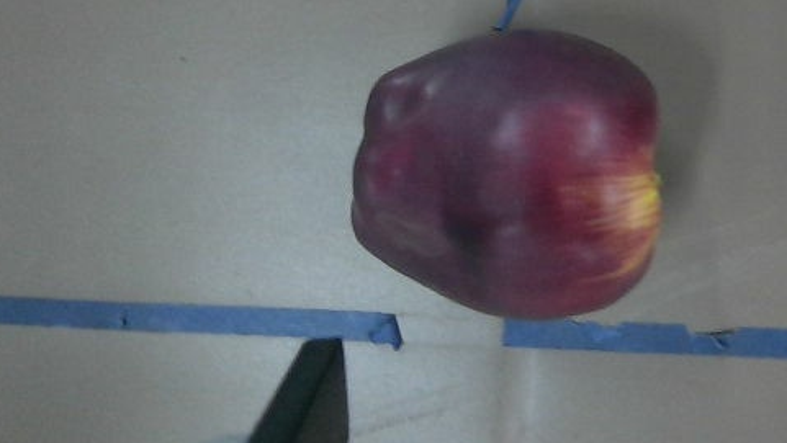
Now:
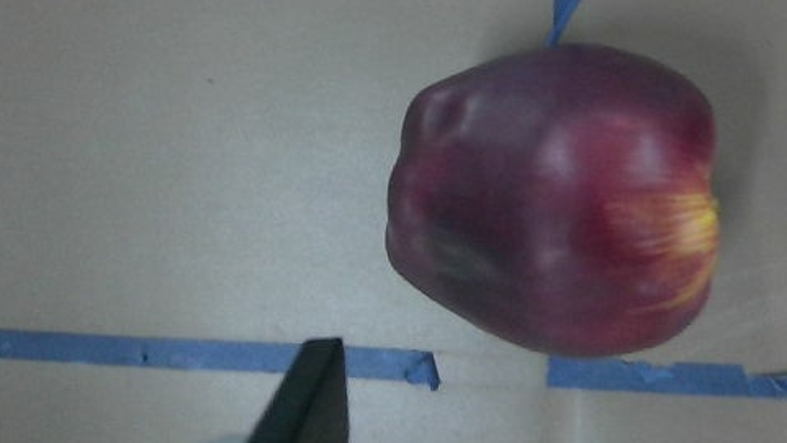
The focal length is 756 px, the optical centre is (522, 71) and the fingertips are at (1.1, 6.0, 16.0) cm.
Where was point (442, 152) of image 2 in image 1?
[403, 137]
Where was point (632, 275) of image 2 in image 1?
[582, 249]
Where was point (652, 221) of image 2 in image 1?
[600, 201]
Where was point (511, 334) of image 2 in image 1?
[470, 302]
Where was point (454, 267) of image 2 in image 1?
[415, 242]
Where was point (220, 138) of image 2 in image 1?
[192, 112]
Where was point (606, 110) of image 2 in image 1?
[556, 98]
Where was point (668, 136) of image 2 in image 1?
[614, 122]
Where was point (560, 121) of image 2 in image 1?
[514, 109]
